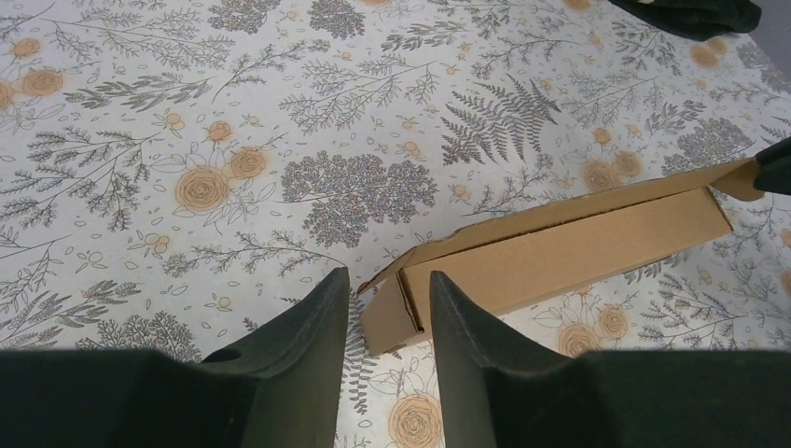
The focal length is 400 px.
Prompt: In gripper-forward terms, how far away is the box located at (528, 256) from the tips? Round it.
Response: Roughly 3 centimetres.

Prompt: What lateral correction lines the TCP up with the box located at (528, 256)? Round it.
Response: Right 7 centimetres.

